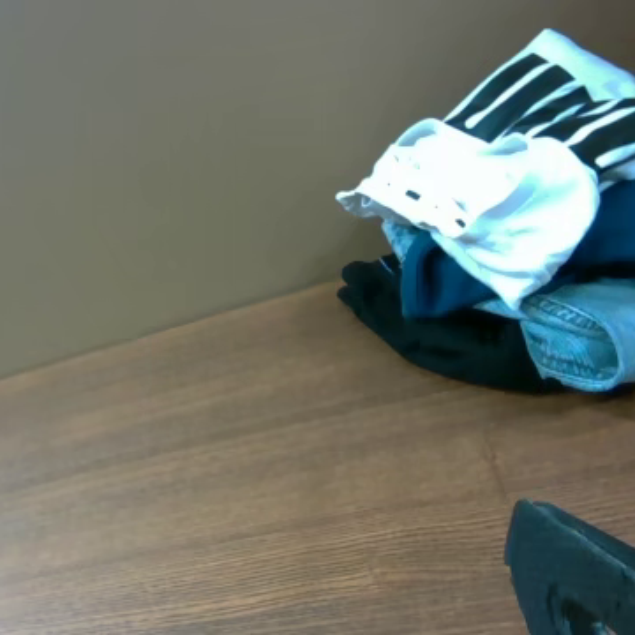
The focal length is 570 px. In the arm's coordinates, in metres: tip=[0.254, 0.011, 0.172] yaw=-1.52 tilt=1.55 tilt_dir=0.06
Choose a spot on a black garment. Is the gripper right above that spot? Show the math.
Black garment: at (464, 344)
Spot straight below the gripper: below the image
Offset right in the image ~ 0.098 m
Offset up in the image ~ 0.261 m
Image right, in the arm's axes = (cos(yaw), sin(yaw)) = (cos(-1.52), sin(-1.52)) = (0.051, -0.999)
Image up, in the arm's axes = (-sin(yaw), cos(yaw)) = (0.999, 0.051)
Move = offset right * image right + offset up * image up = 0.098 * (0.051, -0.999) + 0.261 * (0.999, 0.051) = (0.266, -0.085) m
Goal = tip + move = (0.254, 0.011) + (0.266, -0.085) = (0.520, -0.074) m
Distance to move = sqrt(0.266**2 + (-0.085)**2) = 0.279 m
Lined up (within 0.02 m)? 0.279 >= 0.02, so no
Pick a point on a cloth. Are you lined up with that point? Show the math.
Cloth: at (616, 332)
Spot straight below the gripper: below the image
Offset right in the image ~ 0.162 m
Offset up in the image ~ 0.199 m
Image right, in the arm's axes = (cos(yaw), sin(yaw)) = (cos(-1.52), sin(-1.52)) = (0.051, -0.999)
Image up, in the arm's axes = (-sin(yaw), cos(yaw)) = (0.999, 0.051)
Move = offset right * image right + offset up * image up = 0.162 * (0.051, -0.999) + 0.199 * (0.999, 0.051) = (0.207, -0.152) m
Goal = tip + move = (0.254, 0.011) + (0.207, -0.152) = (0.461, -0.141) m
Distance to move = sqrt(0.207**2 + (-0.152)**2) = 0.257 m
Lined up (within 0.02 m)? 0.257 >= 0.02, so no
